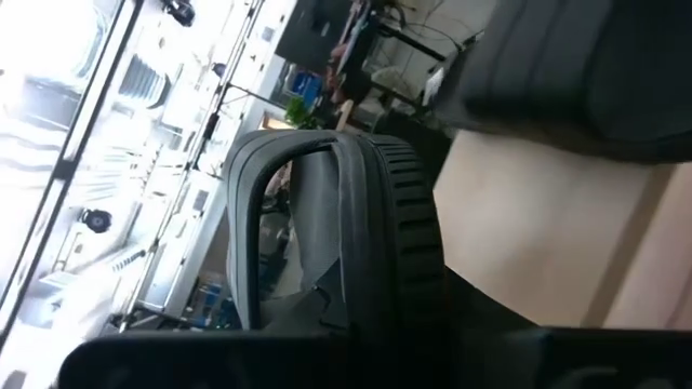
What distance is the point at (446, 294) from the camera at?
2.8 inches.
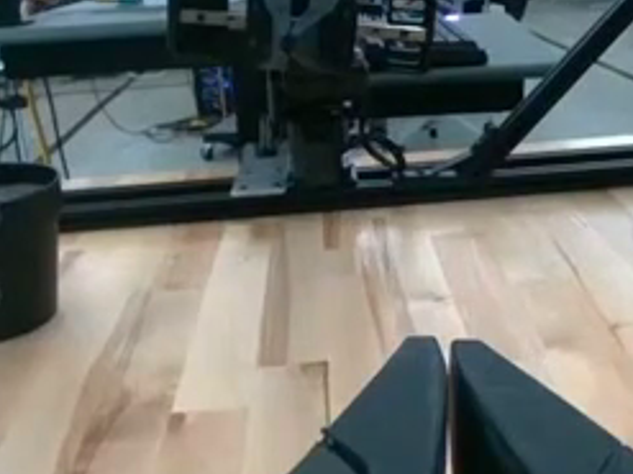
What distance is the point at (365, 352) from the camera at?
19.8 inches.
